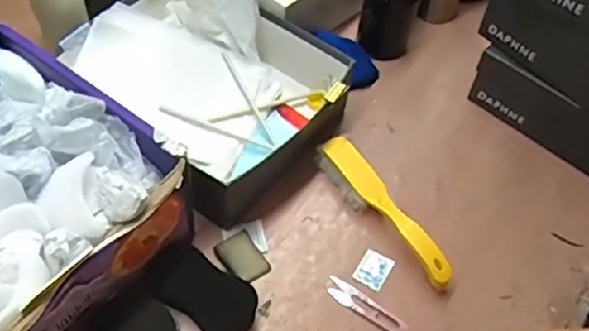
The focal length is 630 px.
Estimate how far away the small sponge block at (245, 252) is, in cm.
73.5
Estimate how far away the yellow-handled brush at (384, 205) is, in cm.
76.3
